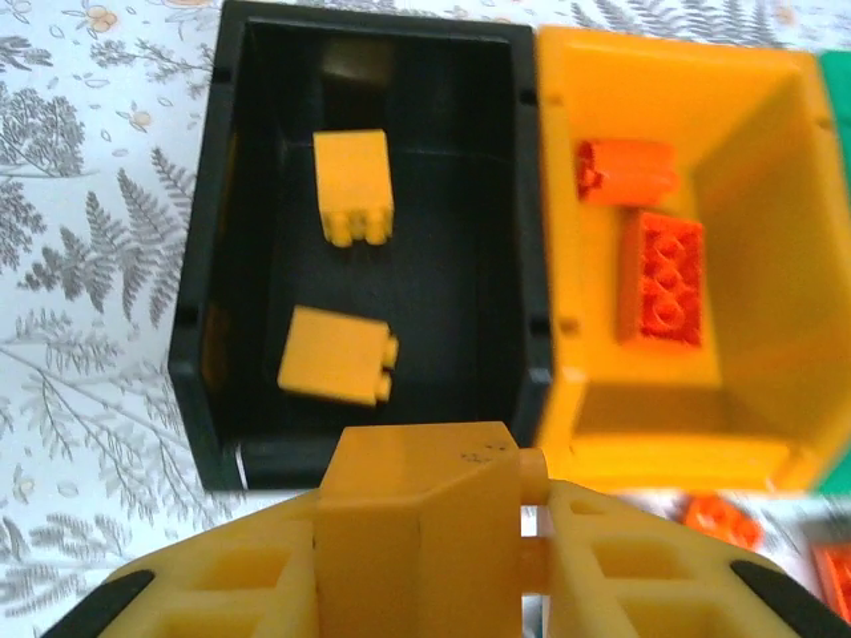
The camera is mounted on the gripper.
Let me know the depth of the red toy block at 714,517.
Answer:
22.6 centimeters
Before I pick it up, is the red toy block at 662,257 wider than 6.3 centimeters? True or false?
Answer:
false
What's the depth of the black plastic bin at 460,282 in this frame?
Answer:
25.2 centimeters
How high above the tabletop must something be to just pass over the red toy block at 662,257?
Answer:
2.6 centimeters
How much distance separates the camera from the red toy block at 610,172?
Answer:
24.5 centimeters
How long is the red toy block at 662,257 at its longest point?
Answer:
6.0 centimeters
